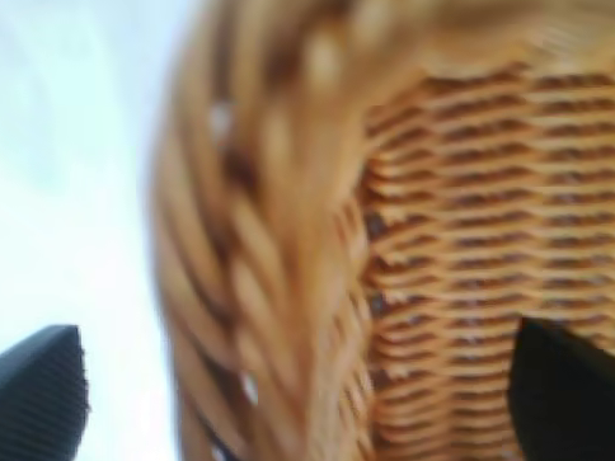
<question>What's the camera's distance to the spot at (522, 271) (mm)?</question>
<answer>approximately 160 mm</answer>
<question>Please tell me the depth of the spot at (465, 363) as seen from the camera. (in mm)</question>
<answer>approximately 167 mm</answer>
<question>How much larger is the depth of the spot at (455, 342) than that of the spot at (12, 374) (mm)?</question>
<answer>approximately 68 mm</answer>
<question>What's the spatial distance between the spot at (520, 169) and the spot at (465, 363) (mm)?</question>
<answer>approximately 51 mm</answer>
